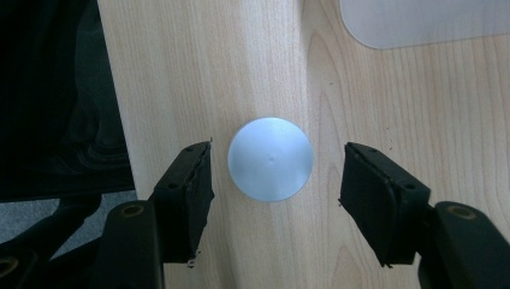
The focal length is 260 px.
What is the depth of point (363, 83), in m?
0.176
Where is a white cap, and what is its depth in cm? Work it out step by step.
Position in the image: (270, 152)
Endpoints: (270, 118), (270, 200)
Size in pixels = 200 - 118 = 82 px
Real size ≈ 3.9 cm
Distance = focal length × real size / size in pixels = 260 × 3.9 / 82 = 12.4 cm
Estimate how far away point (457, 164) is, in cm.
18.5
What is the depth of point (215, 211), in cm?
17.9
